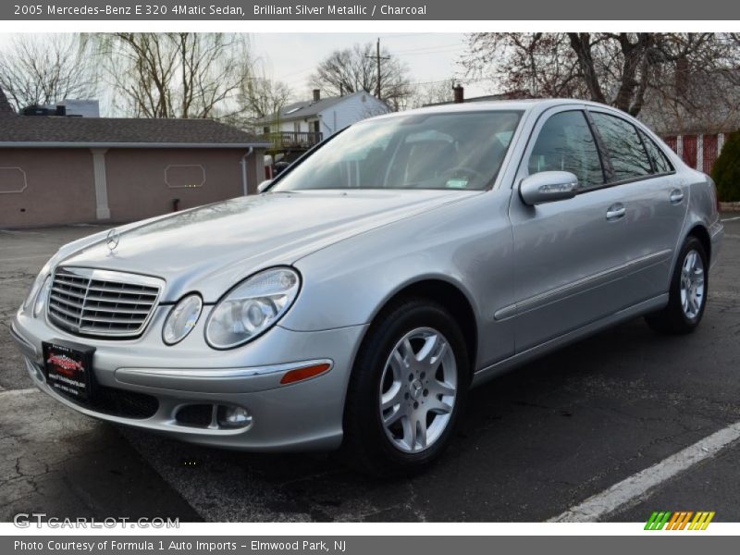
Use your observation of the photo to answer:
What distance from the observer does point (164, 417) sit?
111 inches

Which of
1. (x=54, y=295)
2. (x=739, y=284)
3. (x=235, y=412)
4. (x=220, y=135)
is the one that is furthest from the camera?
(x=220, y=135)

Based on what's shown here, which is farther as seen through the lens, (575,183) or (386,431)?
(575,183)

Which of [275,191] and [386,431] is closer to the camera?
[386,431]

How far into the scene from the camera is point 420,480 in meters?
3.15

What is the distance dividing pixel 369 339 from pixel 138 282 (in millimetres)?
935

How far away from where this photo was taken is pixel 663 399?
13.5 ft

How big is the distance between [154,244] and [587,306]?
2.28 metres

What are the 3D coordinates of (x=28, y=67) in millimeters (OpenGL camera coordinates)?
(-19287, 11875, -42969)

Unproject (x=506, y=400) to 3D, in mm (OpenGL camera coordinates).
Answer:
(752, -676, -4199)

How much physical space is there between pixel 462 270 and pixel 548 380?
1.54 m

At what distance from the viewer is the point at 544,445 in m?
3.50

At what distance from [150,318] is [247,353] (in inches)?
18.3

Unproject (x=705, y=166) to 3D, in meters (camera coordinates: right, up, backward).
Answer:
(10.06, 3.32, -22.84)

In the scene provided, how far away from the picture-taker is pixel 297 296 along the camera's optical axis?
2756 millimetres

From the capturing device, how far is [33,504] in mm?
2994

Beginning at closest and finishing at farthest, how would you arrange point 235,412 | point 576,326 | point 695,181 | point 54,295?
point 235,412, point 54,295, point 576,326, point 695,181

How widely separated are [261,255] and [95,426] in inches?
62.0

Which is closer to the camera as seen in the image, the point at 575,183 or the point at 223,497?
the point at 223,497

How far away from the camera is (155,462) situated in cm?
339

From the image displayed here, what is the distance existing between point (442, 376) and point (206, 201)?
26.3 meters

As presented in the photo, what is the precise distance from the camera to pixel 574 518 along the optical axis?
2.78 meters

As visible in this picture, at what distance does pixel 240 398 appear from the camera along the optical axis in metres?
2.66
